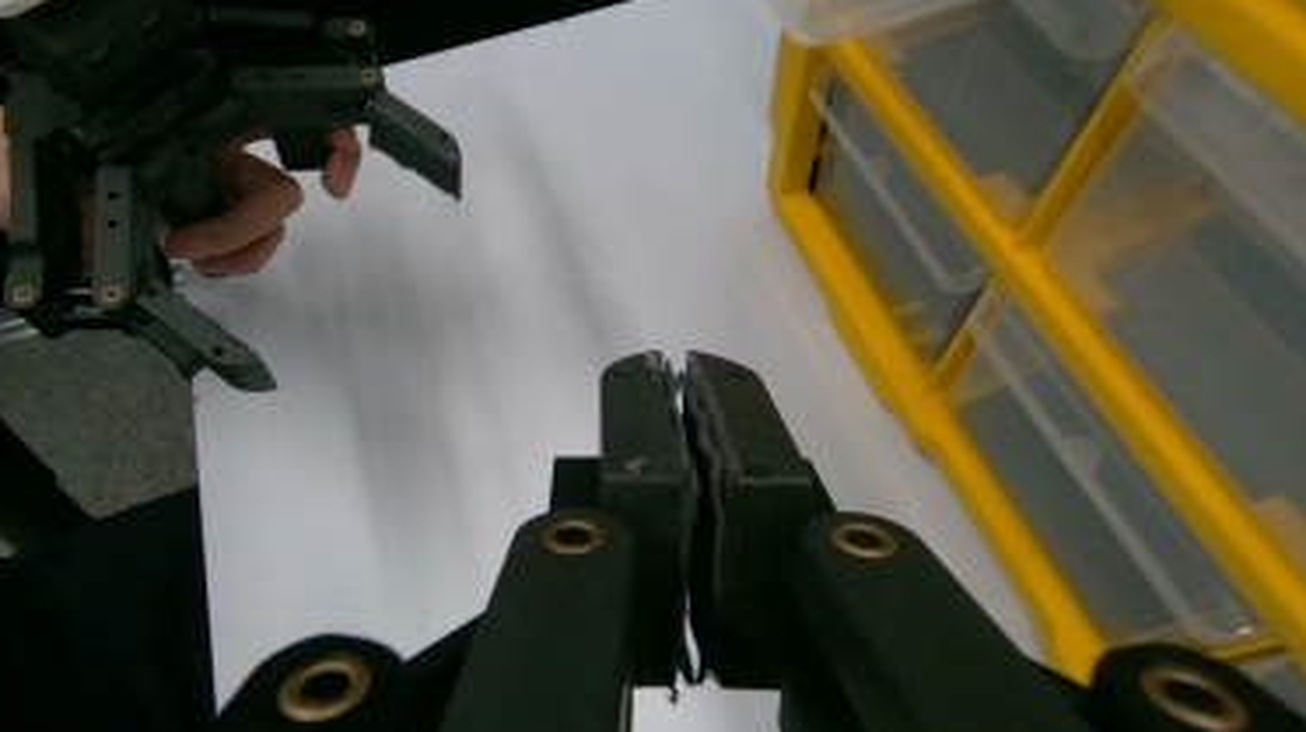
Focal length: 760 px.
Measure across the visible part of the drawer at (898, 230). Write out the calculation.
Physical size ≈ 10.7 cm
Edges: (813, 100), (957, 320)
Size in the image = √((957 − 813)² + (320 − 100)²) = 263 px
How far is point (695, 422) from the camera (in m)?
0.096
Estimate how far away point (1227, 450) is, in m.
0.192
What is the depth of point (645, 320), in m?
0.376
